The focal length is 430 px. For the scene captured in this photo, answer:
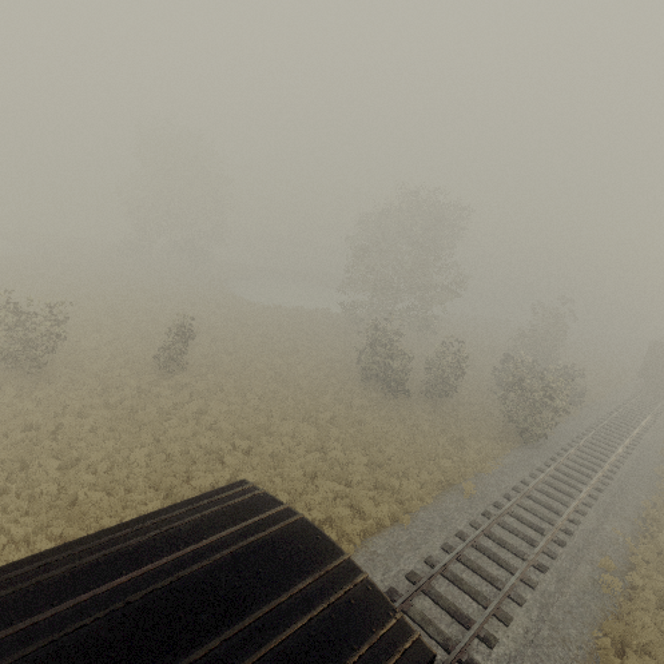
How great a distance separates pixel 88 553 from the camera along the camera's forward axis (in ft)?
16.0

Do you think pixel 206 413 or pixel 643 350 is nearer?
pixel 206 413

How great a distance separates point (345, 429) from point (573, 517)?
32.0ft

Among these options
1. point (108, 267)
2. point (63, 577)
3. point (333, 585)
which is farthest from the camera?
point (108, 267)

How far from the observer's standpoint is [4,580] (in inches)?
171

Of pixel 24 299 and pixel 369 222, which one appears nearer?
pixel 24 299

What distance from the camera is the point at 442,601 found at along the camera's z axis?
1208 centimetres

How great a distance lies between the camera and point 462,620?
38.3 feet

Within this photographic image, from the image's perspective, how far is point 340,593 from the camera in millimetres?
5095

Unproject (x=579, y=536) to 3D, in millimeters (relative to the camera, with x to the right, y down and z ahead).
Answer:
(8896, 7355, 16788)

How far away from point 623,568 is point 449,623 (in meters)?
8.37

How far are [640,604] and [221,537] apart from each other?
15.3m

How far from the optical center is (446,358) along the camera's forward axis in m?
27.3

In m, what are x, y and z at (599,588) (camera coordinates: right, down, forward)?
(8.25, 7.93, 14.55)

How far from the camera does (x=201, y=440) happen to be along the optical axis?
1715cm

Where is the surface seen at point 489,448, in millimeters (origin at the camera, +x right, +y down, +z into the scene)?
(7941, 5845, 22942)

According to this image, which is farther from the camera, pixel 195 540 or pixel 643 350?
pixel 643 350

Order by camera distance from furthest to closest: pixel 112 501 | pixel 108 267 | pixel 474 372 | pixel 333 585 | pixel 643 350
1. pixel 643 350
2. pixel 108 267
3. pixel 474 372
4. pixel 112 501
5. pixel 333 585

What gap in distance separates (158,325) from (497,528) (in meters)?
24.3

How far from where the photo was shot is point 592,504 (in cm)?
1921

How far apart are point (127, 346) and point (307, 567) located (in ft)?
76.6
